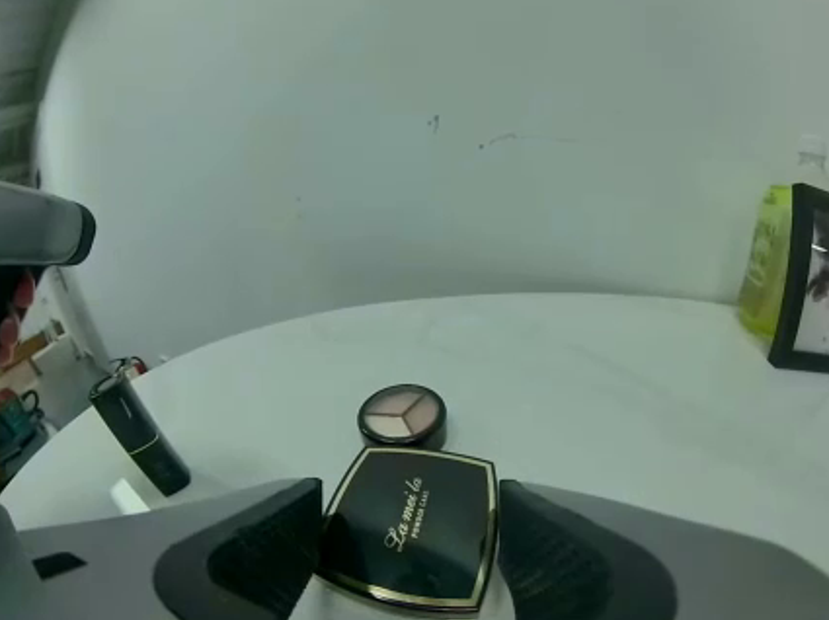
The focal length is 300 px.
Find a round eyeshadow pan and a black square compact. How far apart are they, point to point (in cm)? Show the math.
Round eyeshadow pan: at (402, 414), depth ~ 16.3 cm
Black square compact: at (410, 523), depth ~ 9.9 cm
Difference in the image plane ~ 2.6 cm
Depth difference = 16.3 - 9.9 = 6.4 cm
Total distance = sqrt(difference in the image plane**2 + depth difference**2) = sqrt(2.6**2 + 6.4**2) = 6.9 cm
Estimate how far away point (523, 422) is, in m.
0.170
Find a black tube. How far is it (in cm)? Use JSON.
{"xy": [139, 431], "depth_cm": 12.0}
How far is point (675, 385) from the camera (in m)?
0.170
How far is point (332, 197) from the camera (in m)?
0.428
